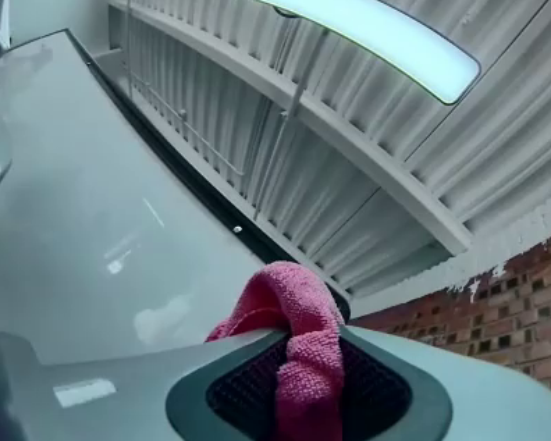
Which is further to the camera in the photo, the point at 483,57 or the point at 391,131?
the point at 391,131

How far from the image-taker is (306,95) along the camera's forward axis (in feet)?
3.965

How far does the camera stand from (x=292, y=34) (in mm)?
1030

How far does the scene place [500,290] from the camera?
494 millimetres

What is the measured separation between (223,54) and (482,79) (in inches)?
62.23

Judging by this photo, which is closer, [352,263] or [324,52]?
[324,52]

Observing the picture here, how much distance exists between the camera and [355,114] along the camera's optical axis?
1.124m

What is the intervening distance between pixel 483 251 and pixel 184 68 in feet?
8.987

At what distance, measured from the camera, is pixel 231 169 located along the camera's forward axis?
219.0 cm

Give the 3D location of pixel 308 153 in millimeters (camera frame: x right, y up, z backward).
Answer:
(233, 499, -1511)

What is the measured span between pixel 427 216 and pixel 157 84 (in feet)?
10.162

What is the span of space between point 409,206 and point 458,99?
68.6cm

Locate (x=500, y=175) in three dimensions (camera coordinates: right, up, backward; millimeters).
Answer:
(1148, 239, -702)

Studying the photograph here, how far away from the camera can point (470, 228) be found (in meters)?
0.960

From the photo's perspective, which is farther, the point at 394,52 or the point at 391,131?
the point at 391,131

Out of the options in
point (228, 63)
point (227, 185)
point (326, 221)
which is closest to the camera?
point (228, 63)

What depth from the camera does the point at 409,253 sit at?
4.558ft

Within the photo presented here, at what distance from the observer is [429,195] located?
101.5 cm

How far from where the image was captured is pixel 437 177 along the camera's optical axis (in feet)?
3.199

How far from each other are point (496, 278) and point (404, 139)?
860 millimetres

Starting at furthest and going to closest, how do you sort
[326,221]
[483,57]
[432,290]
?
1. [326,221]
2. [432,290]
3. [483,57]

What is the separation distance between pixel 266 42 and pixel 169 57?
4.421 ft

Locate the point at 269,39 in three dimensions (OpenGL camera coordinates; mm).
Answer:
(-90, 1185, -1147)
